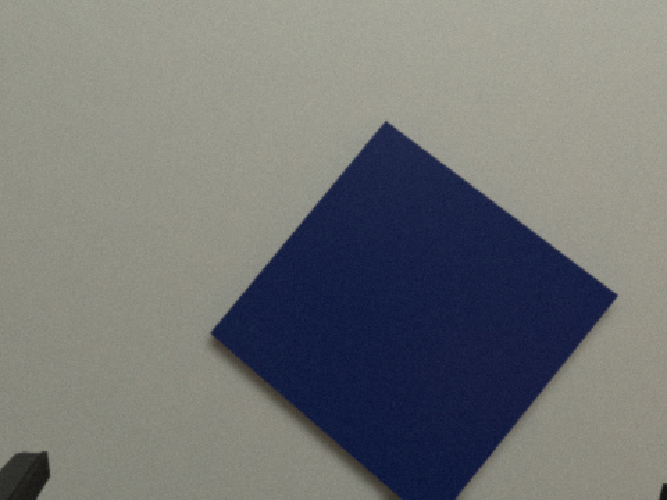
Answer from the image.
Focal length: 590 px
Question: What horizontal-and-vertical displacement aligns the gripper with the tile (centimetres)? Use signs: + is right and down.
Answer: (1.6, -1.3)

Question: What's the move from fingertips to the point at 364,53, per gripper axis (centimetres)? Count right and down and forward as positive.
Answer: (0.6, -7.0, 6.8)

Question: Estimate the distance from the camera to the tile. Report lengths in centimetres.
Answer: 13.2

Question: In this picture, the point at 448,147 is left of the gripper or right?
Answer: right

